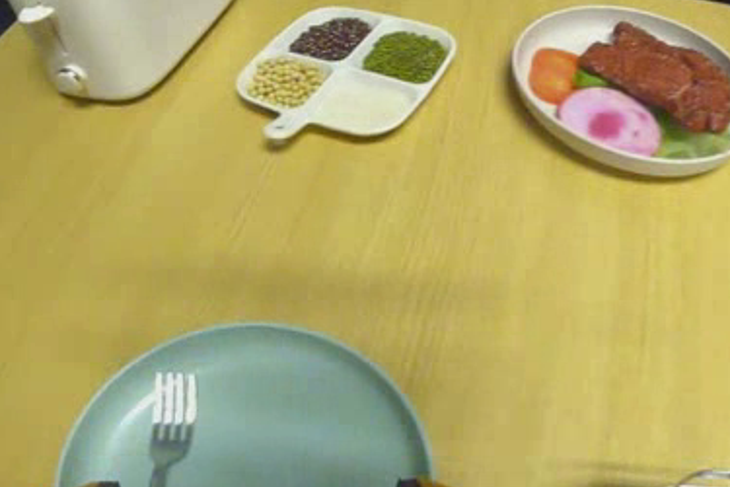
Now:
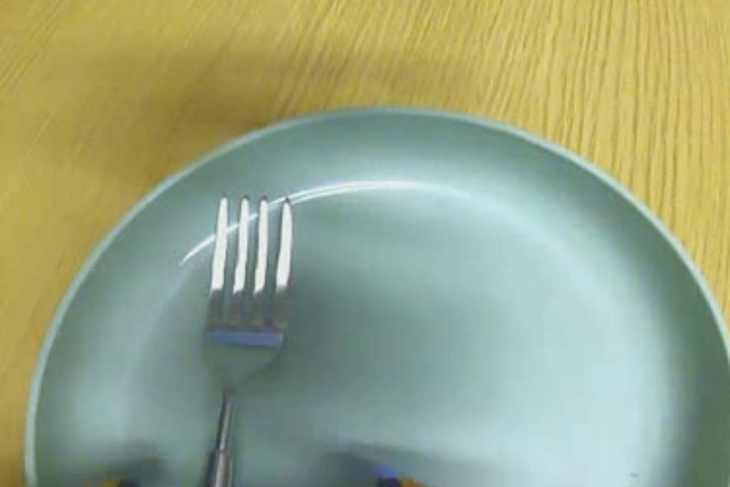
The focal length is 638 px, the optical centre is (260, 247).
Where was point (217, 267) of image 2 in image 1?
[155, 411]
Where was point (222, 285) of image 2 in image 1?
[159, 420]
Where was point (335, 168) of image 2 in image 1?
[222, 355]
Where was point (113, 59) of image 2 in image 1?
[104, 284]
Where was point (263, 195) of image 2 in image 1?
[180, 370]
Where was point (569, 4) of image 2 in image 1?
[391, 222]
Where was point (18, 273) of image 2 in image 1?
[52, 417]
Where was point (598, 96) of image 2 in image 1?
[396, 291]
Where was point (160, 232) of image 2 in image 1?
[123, 395]
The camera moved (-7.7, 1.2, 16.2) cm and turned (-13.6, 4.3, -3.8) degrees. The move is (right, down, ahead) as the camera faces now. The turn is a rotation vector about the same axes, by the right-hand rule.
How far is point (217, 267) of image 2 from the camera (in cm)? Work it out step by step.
Same point in image 1: (155, 411)
Lens distortion: too large to triangulate
Depth by eye ≈ 19.5 cm
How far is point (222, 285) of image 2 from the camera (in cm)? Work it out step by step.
Same point in image 1: (159, 420)
Lens distortion: too large to triangulate
Depth by eye ≈ 19.4 cm
